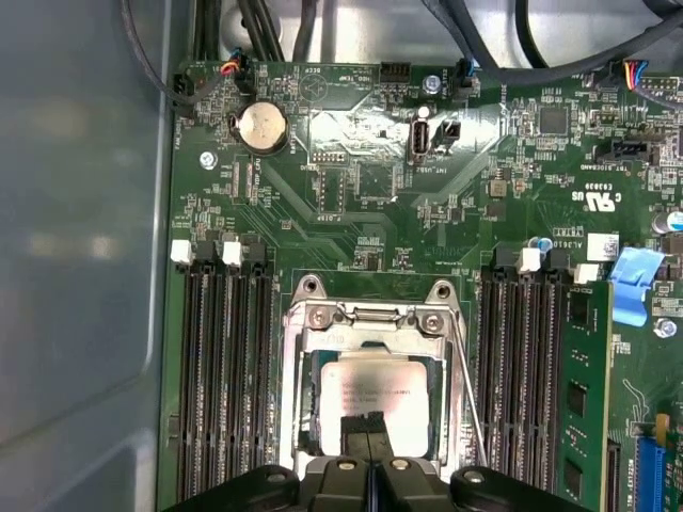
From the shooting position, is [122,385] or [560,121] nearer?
[122,385]

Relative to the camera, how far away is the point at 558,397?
170 mm

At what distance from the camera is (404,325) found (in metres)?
0.173

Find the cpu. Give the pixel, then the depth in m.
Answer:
(377,386), 0.169 m

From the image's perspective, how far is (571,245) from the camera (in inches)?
6.95

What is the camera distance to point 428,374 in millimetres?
173

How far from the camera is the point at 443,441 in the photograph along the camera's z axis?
0.574 ft

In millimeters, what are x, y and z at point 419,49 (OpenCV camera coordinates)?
(37, -97, 194)

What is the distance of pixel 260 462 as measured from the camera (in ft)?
0.583

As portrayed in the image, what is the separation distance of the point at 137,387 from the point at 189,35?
159 mm

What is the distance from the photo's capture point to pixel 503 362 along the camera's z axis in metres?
0.174

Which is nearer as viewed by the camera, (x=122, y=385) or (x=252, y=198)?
(x=122, y=385)

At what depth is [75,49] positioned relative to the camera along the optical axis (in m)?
0.123

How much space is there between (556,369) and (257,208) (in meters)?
0.140

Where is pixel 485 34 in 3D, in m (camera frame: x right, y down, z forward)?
(0.067, -0.104, 0.194)

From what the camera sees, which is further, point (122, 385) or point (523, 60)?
point (523, 60)

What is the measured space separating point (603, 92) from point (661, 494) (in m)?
0.164

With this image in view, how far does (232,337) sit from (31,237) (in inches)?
3.40
